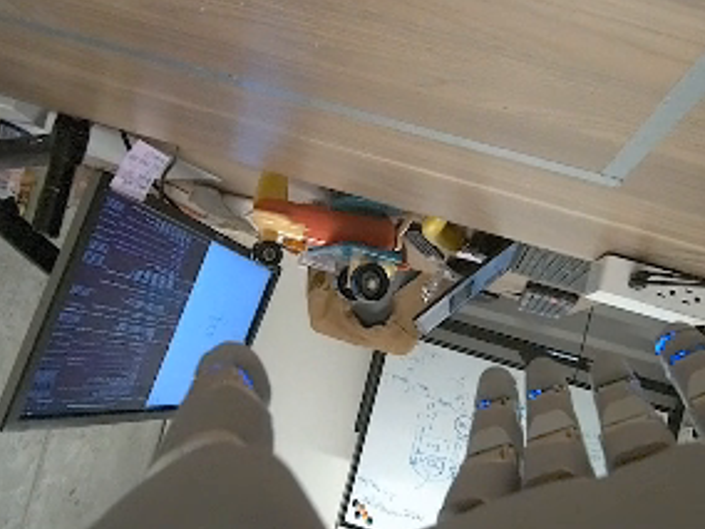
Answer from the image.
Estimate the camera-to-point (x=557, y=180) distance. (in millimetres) Roughly 494 millimeters from the viewpoint.
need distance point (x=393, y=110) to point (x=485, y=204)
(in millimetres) Around 199 millimeters.
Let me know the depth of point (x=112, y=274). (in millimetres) Depth: 929 millimeters.
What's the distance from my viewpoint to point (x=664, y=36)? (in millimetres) Approximately 276 millimeters.
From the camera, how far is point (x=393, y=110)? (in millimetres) The camera is 471 millimeters from point (x=393, y=110).
